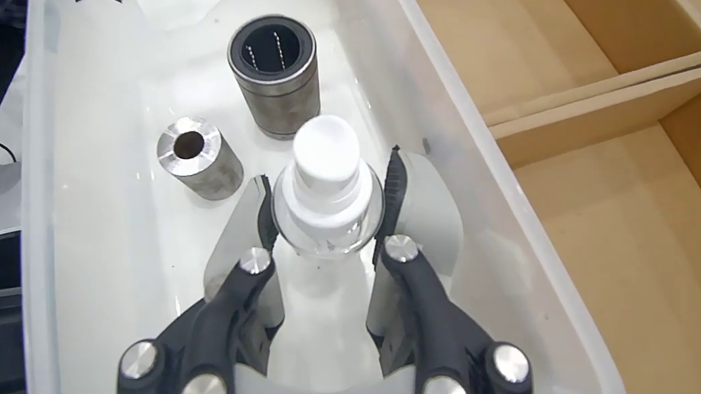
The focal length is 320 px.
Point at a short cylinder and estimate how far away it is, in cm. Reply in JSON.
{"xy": [199, 159], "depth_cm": 18.3}
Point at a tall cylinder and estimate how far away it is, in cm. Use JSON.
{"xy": [275, 74], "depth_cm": 17.8}
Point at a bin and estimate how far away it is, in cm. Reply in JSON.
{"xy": [38, 172], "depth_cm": 13.7}
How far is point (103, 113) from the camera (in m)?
0.219
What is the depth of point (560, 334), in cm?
11.7
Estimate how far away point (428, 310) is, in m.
0.074
